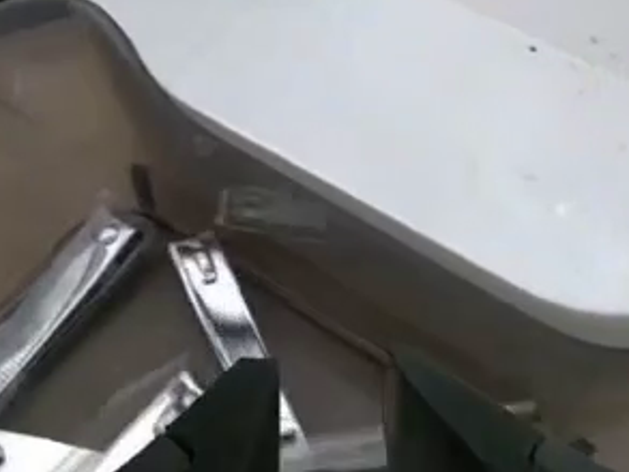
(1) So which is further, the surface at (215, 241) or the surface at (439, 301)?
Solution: The surface at (215, 241)
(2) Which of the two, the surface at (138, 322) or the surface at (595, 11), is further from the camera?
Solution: The surface at (595, 11)
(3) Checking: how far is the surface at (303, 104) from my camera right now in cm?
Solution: 25.0 cm
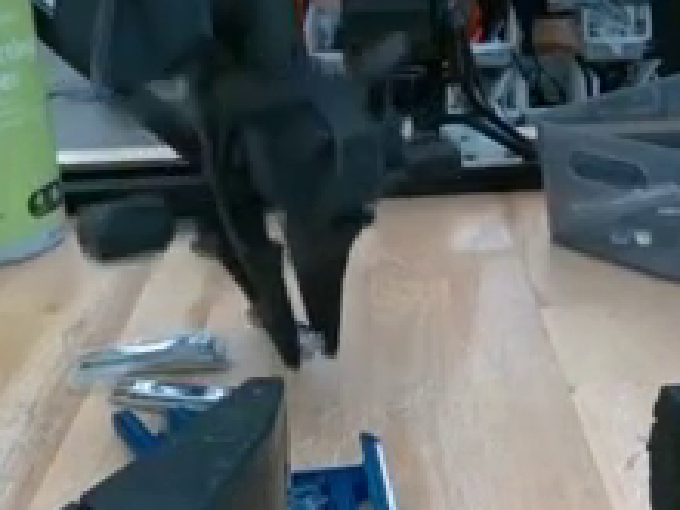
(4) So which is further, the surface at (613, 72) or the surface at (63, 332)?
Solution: The surface at (613, 72)
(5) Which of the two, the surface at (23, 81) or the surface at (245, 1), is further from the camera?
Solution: The surface at (23, 81)
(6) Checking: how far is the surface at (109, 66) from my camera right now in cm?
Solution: 37.0 cm
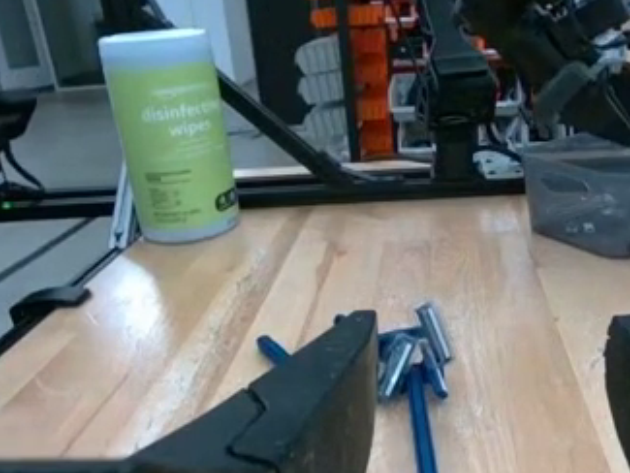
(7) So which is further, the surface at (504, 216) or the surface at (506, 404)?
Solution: The surface at (504, 216)
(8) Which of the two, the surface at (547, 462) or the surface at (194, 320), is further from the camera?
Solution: The surface at (194, 320)
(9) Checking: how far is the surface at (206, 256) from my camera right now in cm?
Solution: 66.0 cm
